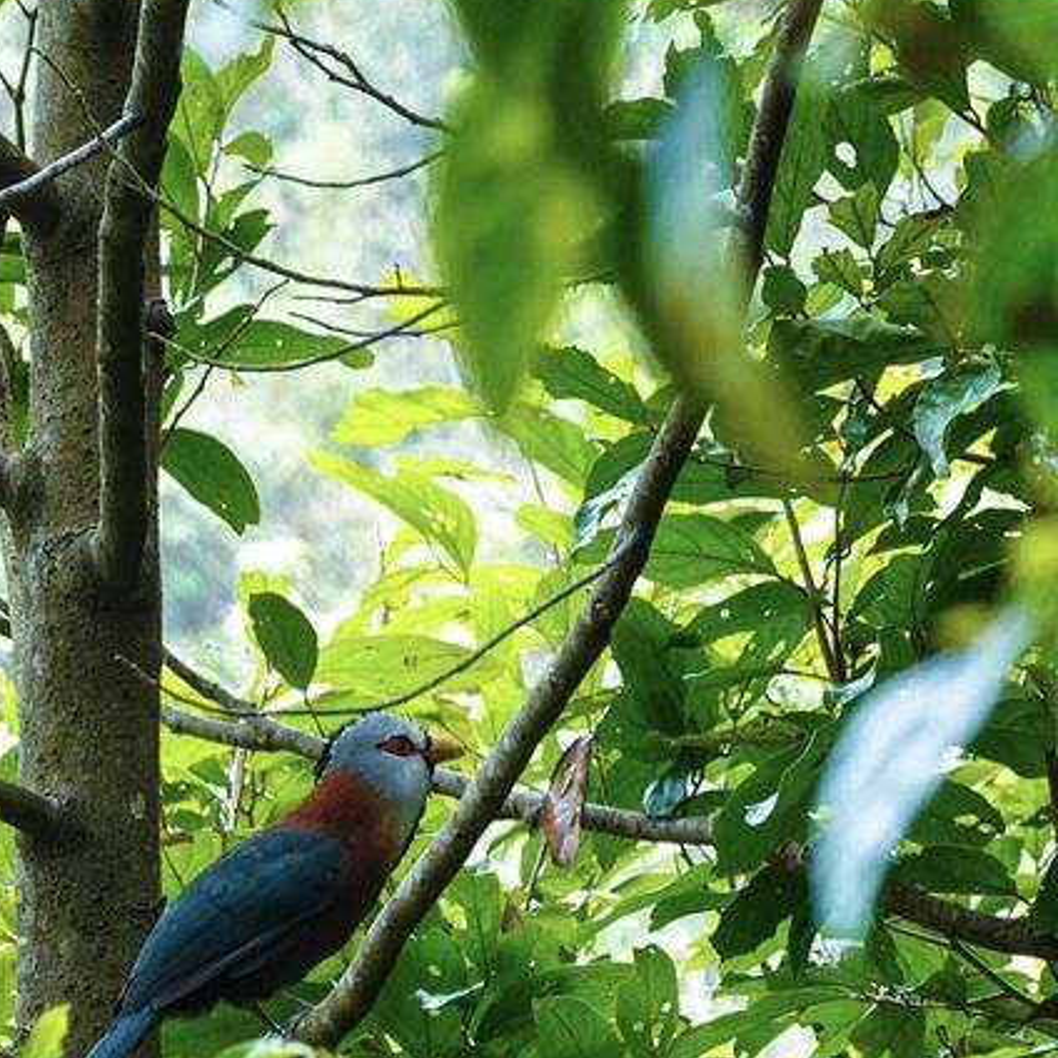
What depth does the camera see the green leaf at pixel 899,767 at?
The depth is 0.95 metres.
The perched bird is how far from the camera?
That's 2.10 metres.
Is point 782,303 less than 3 metres from the camera? Write 1 for yes and 0 for no.
1
